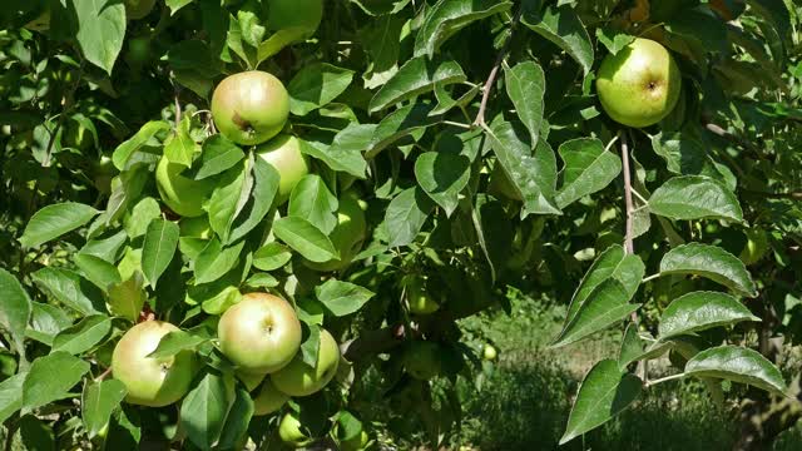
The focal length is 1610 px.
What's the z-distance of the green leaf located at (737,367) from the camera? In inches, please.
49.5

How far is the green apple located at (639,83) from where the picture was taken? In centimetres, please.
145.0

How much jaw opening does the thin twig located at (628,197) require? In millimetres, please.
5

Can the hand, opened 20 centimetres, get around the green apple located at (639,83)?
yes

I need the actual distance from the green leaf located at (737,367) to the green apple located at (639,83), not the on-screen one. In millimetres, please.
310

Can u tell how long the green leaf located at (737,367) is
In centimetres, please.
7.6

